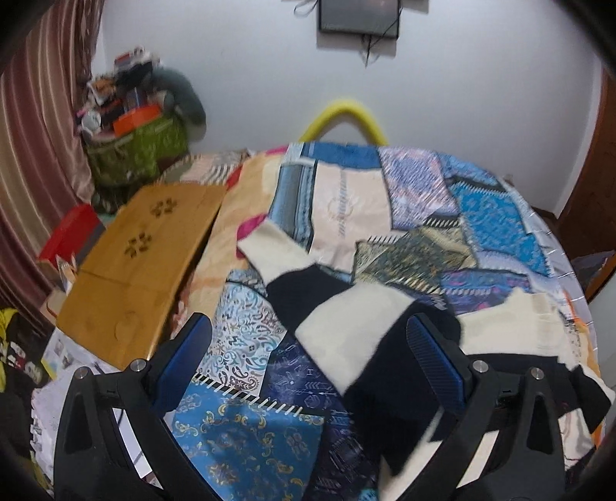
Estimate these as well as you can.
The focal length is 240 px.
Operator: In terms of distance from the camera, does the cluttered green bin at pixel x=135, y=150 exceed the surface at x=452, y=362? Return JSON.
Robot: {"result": true}
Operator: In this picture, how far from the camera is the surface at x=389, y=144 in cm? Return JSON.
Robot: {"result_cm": 126.8}
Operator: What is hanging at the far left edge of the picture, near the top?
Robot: It is a striped curtain.
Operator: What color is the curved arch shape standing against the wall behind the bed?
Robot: Yellow
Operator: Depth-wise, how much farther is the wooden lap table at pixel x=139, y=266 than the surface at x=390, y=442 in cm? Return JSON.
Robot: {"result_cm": 26.2}
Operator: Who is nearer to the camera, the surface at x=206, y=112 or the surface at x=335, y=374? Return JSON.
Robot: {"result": "surface at x=335, y=374"}
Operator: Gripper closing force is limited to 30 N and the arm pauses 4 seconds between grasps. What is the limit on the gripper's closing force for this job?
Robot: The gripper's closing force is limited to 30 N.
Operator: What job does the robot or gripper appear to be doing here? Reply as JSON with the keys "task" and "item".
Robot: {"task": "handling or arranging cloth on a bed", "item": "black and cream fabric"}
